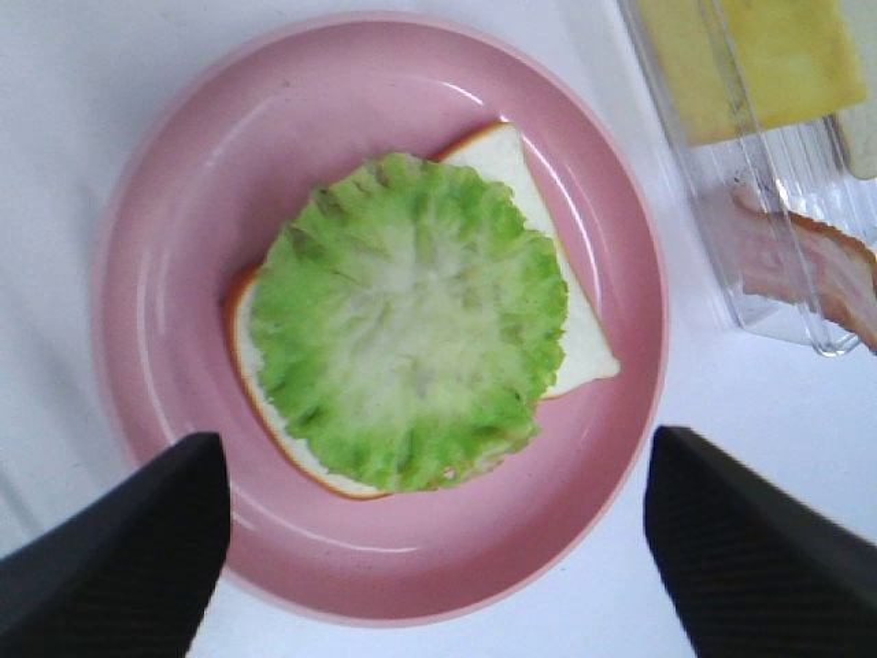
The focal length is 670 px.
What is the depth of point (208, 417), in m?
0.231
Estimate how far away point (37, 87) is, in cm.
21.4
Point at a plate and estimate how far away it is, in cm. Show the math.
Position in the image: (336, 89)
Edge pixels: (194, 84), (577, 539)
Size in the image = √((577 - 194)² + (539 - 84)²) = 595 px
Physical size ≈ 21.0 cm
Depth = focal length × physical size / size in the image = 670 × 21.0 / 595 = 23.6 cm
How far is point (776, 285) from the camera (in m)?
0.295
